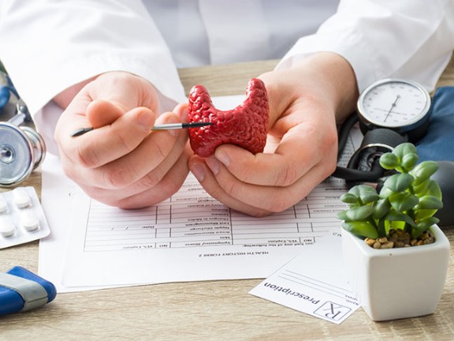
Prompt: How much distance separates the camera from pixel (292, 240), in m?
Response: 0.825 metres

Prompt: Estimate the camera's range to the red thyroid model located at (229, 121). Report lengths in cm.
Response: 80.1 centimetres

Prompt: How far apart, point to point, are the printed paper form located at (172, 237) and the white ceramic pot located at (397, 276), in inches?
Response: 7.7 inches

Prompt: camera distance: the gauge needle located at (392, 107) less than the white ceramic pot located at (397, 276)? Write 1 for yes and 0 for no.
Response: 0

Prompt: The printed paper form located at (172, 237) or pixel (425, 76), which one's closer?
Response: the printed paper form located at (172, 237)

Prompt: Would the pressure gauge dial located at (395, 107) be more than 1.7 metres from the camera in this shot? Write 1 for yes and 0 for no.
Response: 0

